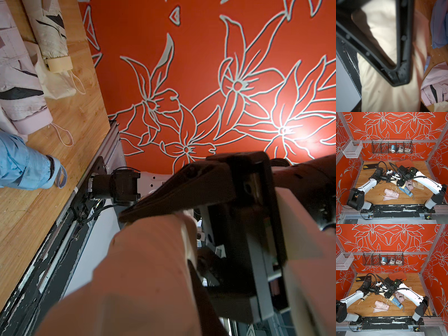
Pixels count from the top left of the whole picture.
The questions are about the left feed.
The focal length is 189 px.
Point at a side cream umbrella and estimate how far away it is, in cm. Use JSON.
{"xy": [49, 31], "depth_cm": 32.5}
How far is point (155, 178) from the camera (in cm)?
49.0
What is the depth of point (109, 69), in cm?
65.7
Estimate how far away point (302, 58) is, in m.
0.572
